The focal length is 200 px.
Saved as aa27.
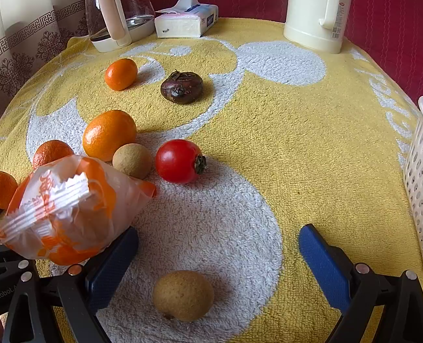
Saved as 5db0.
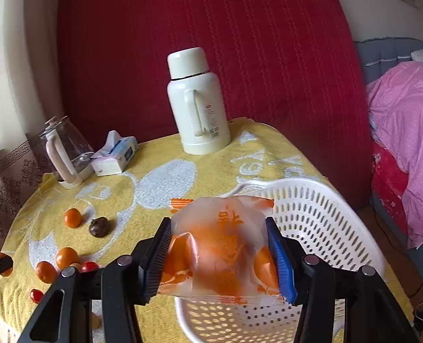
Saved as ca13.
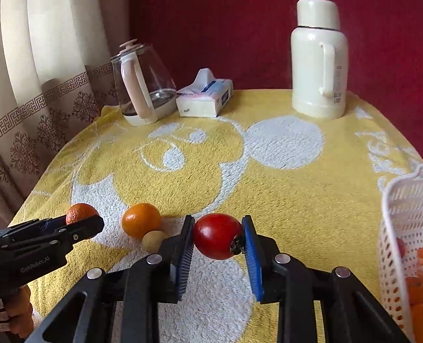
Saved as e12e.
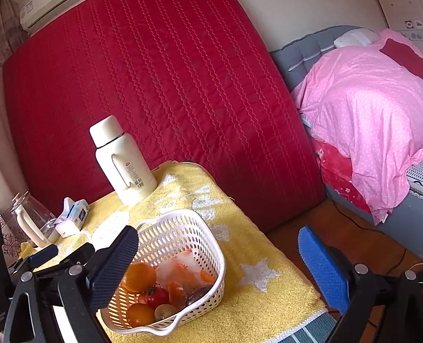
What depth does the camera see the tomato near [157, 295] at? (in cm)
19.0 cm.
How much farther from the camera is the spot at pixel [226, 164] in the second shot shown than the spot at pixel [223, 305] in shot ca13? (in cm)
26.3 cm.
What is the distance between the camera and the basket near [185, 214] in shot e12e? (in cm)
28.0 cm.
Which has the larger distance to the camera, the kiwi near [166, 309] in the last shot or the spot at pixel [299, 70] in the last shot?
The spot at pixel [299, 70] in the last shot.
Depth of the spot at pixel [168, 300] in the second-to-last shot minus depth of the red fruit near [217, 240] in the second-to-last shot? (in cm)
-4.3 cm.
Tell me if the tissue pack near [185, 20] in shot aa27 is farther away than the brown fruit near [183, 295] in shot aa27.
Yes.
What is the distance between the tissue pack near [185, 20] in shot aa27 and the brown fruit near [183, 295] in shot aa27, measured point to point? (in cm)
38.4 cm.
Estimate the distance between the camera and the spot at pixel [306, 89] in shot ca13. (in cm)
33.8 cm.
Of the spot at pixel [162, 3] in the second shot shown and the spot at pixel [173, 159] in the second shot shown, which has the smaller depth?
The spot at pixel [173, 159] in the second shot shown.
